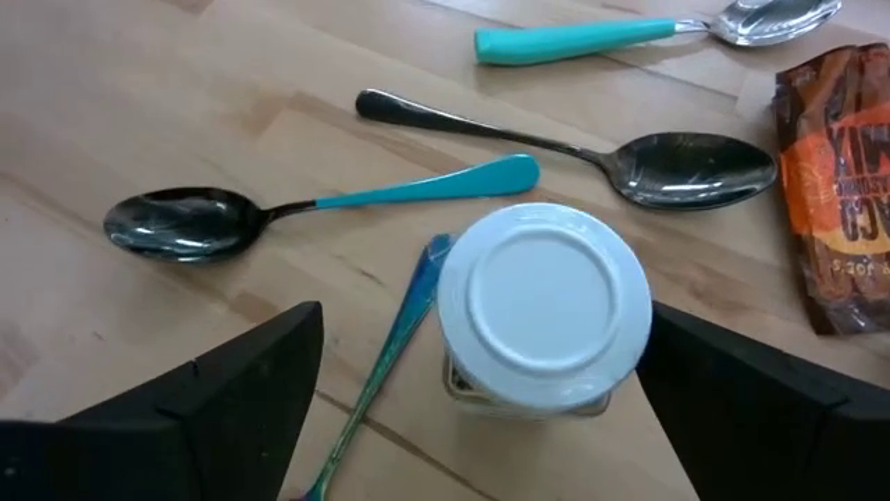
what is distance of the brown snack packet near 842,181 to the camera
In m, please. Digits only. 0.197
For my lab report, what is the width of the white lid near 547,309, in m? Digits only. 0.043
Quick one: depth of the white lid near 547,309, in m? Digits only. 0.092
